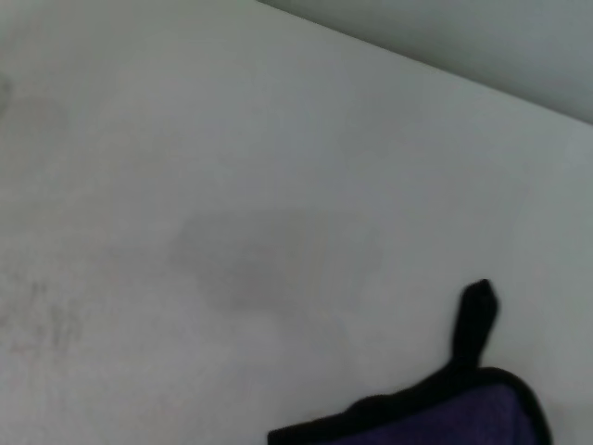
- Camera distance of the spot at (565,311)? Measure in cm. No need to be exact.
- 34cm
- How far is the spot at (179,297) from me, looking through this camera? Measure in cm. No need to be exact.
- 32cm
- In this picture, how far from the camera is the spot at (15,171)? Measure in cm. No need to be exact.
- 35cm
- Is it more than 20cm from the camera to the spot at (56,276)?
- yes
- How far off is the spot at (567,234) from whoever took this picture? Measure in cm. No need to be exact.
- 36cm
